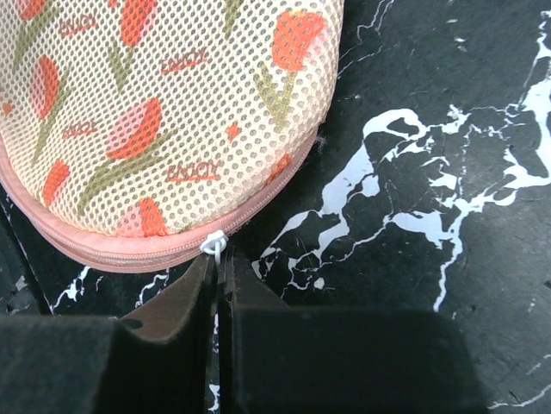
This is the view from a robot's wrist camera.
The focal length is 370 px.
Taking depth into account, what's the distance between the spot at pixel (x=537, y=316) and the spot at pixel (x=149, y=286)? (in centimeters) About 15.9 centimeters
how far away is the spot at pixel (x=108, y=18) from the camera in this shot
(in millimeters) About 154 millimeters
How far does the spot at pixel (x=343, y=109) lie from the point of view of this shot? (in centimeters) About 15.3 centimeters
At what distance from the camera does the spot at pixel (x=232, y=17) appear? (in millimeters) About 132 millimeters
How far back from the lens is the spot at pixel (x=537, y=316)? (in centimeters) About 12.5 centimeters
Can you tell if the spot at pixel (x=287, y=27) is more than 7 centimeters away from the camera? Yes
